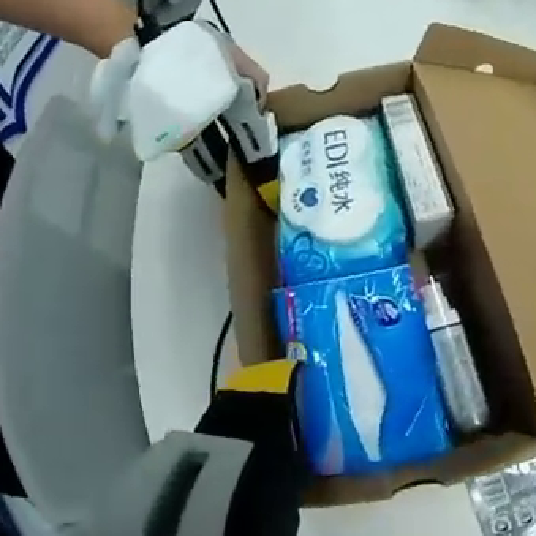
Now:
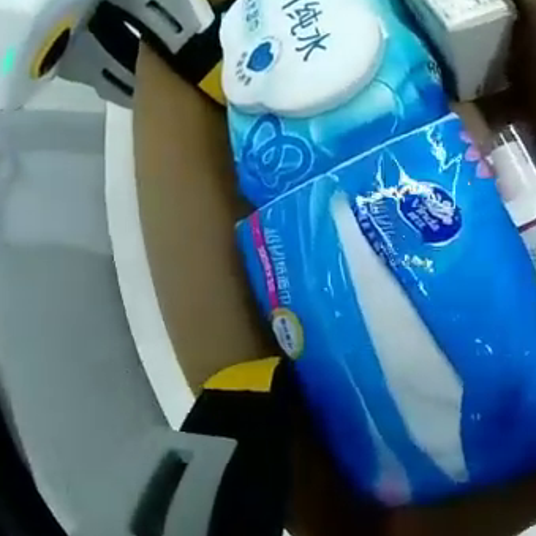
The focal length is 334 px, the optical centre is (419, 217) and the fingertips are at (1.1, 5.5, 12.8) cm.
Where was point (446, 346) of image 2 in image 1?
[382, 380]
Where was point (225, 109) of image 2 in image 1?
[276, 215]
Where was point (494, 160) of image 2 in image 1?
[424, 291]
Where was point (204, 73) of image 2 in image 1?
[263, 182]
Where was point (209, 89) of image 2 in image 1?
[264, 194]
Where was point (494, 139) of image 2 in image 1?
[427, 278]
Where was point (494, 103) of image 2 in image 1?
[434, 254]
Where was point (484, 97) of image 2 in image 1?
[430, 249]
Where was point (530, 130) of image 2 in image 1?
[448, 277]
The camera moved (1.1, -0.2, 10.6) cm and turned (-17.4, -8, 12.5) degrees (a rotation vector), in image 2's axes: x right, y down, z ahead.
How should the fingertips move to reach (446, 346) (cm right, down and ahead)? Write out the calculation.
Match in image 1: (382, 380)
Lens distortion: too large to triangulate
Estimated depth: about 9.6 cm
Right of the camera: about 0.8 cm
Down from the camera: about 3.9 cm
From the fingertips = (right, down, depth) - fingertips = (0.8, 3.9, 9.6) - (1.1, 5.5, 12.8) = (-0.3, -1.6, -3.2) cm
Between the fingers? maybe
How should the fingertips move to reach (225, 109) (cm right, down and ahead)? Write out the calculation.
Match in image 1: (276, 215)
Lens distortion: too large to triangulate
Estimated depth: about 16.5 cm
Right of the camera: about -11.4 cm
Down from the camera: about -6.3 cm
From the fingertips = (right, down, depth) - fingertips = (-11.4, -6.3, 16.5) - (1.1, 5.5, 12.8) = (-12.5, -11.8, 3.7) cm
Between the fingers? no
